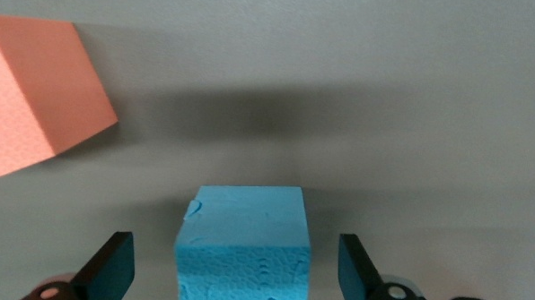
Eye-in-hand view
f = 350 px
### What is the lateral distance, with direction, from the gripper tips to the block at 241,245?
right: 0.3 centimeters

